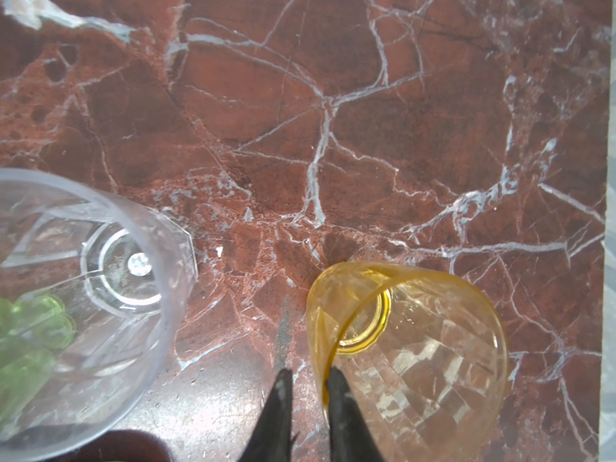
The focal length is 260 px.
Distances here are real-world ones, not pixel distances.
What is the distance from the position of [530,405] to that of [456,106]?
25.6 cm

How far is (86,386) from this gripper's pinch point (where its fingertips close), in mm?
93

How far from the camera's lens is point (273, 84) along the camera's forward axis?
175 mm

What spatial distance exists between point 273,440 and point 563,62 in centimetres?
33.0

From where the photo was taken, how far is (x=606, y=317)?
25.3cm

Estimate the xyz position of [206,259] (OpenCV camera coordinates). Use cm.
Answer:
(-6.7, 1.8, 17.3)

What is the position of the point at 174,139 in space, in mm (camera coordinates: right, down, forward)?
(-84, -54, 165)

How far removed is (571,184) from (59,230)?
1.282ft

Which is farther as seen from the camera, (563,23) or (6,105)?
(563,23)

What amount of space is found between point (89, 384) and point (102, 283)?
72 mm

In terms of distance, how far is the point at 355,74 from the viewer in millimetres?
186

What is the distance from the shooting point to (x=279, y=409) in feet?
0.242

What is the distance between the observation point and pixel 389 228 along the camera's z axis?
0.198m

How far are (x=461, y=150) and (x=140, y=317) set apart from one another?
0.839 feet

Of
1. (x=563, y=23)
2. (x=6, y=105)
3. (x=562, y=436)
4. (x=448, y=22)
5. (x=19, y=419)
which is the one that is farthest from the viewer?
(x=562, y=436)

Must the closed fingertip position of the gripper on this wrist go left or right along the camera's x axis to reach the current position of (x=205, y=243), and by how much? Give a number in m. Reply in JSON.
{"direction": "left", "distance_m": 0.069}

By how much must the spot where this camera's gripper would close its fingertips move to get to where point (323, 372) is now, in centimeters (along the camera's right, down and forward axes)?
(0.5, -0.3, 0.0)

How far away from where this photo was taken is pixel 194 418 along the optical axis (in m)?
0.176

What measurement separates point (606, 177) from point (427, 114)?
0.190 m

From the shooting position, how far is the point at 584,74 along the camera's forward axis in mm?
227

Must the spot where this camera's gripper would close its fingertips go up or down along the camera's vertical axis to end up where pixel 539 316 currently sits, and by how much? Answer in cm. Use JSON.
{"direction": "down", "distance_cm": 2.0}

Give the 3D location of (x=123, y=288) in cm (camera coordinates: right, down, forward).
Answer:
(-11.6, 3.4, 16.4)

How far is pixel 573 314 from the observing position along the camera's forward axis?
0.788ft

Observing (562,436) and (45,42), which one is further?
(562,436)

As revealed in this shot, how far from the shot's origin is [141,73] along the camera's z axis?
0.159m

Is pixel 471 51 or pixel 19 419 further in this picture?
pixel 471 51

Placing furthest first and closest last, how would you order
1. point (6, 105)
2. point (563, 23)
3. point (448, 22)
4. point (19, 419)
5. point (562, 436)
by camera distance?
point (562, 436), point (563, 23), point (448, 22), point (6, 105), point (19, 419)
